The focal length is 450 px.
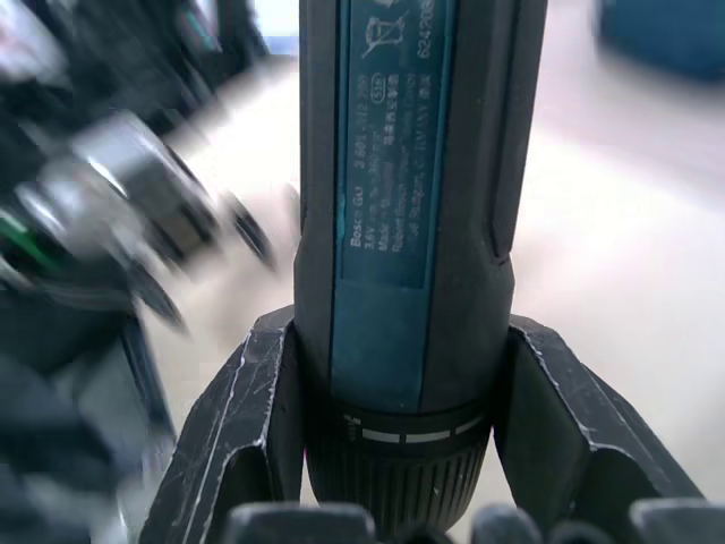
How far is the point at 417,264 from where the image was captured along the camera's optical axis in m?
0.062

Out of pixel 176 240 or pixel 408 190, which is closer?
pixel 408 190

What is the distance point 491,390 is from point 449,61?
5.2 cm

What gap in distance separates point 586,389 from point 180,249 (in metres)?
0.293

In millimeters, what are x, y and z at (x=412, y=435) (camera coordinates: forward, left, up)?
(71, -7, -26)

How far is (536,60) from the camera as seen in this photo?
0.201 feet

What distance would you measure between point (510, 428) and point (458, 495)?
1.7 centimetres

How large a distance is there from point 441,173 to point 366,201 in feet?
0.035

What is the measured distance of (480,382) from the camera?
7.1cm

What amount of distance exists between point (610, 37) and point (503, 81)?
1.552 ft

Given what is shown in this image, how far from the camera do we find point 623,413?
6.1 centimetres

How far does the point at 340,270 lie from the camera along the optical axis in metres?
0.065

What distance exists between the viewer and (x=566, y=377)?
0.213 ft

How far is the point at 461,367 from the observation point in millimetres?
68

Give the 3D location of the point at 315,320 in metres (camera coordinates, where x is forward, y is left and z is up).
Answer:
(0.070, 0.008, -0.007)

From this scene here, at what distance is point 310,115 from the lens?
0.063 m

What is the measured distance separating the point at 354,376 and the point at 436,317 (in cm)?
1.6

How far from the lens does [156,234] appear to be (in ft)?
0.962

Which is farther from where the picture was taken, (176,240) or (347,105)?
(176,240)

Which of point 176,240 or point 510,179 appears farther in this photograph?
point 176,240

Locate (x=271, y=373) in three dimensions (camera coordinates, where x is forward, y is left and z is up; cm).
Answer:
(6.4, 1.4, -1.4)
